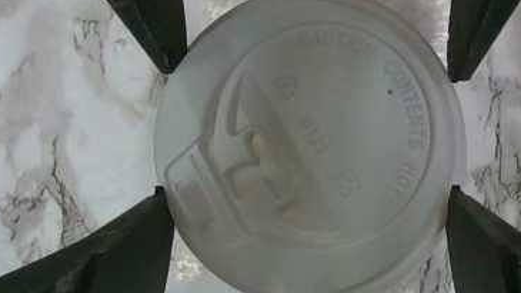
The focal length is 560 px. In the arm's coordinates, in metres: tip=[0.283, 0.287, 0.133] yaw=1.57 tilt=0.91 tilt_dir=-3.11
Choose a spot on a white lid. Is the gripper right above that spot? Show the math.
White lid: pixel (310, 130)
Going straight down, the gripper lands at: (309, 211)
Error right in the picture ≈ 0.001 m
Error up in the picture ≈ 0.021 m
Picture right, in the arm's axes = (cos(yaw), sin(yaw)) = (cos(1.57), sin(1.57)) = (0.001, 1.000)
Picture up, in the arm's axes = (-sin(yaw), cos(yaw)) = (-1.000, 0.001)
Move = error right × picture right + error up × picture up = 0.001 × (0.001, 1.000) + 0.021 × (-1.000, 0.001) = (-0.021, 0.001) m
Target = tip + move = (0.283, 0.287) + (-0.021, 0.001) = (0.262, 0.288) m
Distance to move = √((-0.021)² + 0.001²) = 0.021 m
Lined up (within 0.02 m)? 0.021 ≥ 0.02, so no
